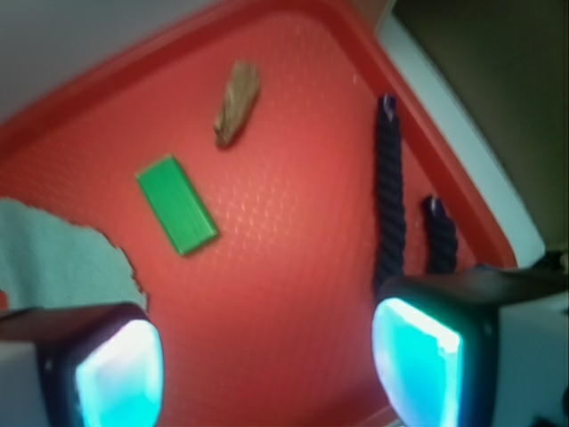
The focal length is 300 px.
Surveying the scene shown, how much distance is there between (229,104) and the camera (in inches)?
7.19

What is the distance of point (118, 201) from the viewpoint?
0.196 m

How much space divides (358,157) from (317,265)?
3.09 inches

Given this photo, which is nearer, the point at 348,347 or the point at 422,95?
the point at 348,347

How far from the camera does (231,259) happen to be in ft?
0.628

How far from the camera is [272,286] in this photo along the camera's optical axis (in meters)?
0.189

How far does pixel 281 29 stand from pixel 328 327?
0.700 ft

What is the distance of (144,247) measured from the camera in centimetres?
19.2

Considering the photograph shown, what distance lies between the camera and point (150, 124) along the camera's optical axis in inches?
8.01

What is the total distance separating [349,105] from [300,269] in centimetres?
11.8

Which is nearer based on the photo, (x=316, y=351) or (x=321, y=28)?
(x=316, y=351)

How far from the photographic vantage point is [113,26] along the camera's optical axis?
0.218 m

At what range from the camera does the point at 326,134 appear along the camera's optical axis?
0.660 feet

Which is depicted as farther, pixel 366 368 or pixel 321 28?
pixel 321 28

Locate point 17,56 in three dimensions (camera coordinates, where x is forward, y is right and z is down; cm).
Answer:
(21.4, -20.8, -13.3)

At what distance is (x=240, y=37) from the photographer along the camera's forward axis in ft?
0.693

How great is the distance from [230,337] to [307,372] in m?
0.054

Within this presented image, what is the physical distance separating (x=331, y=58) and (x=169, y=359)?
0.235 metres

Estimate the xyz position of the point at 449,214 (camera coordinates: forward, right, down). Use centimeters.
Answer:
(19.1, 11.9, -0.2)

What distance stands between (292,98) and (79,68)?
0.158 metres

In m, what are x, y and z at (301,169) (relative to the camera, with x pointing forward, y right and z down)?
(0.198, 0.021, -0.033)
